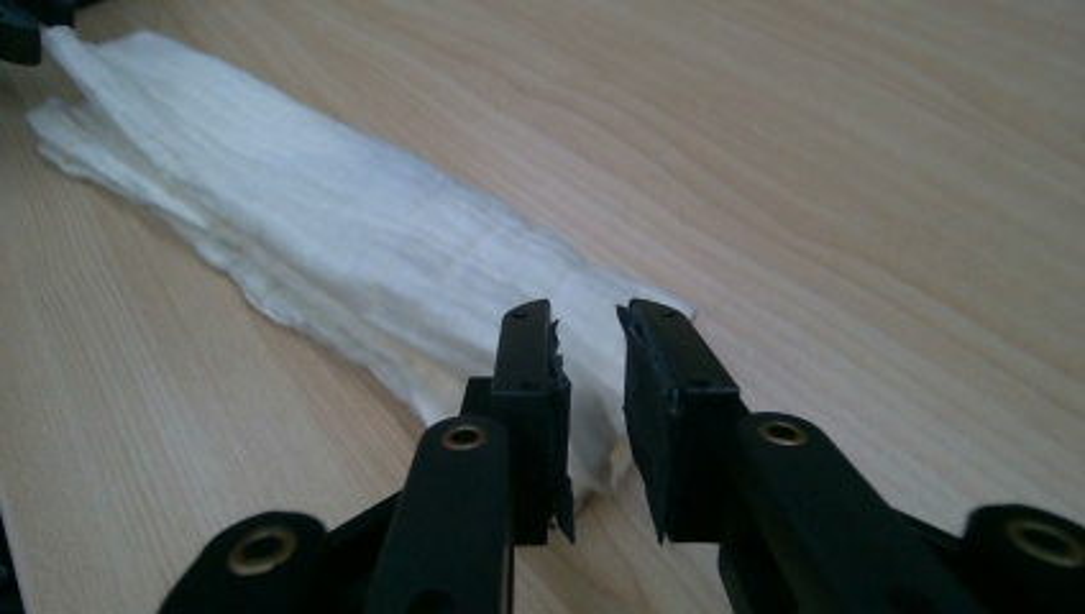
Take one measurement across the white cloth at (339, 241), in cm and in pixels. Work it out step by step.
Real size ≈ 7.7 cm
Edge pixels: (293, 326), (392, 146)
Size in pixels = √((392 - 293)² + (326 - 146)²) = 205 px
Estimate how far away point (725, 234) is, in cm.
19.4
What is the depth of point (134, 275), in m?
0.20
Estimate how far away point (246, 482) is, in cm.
15.6
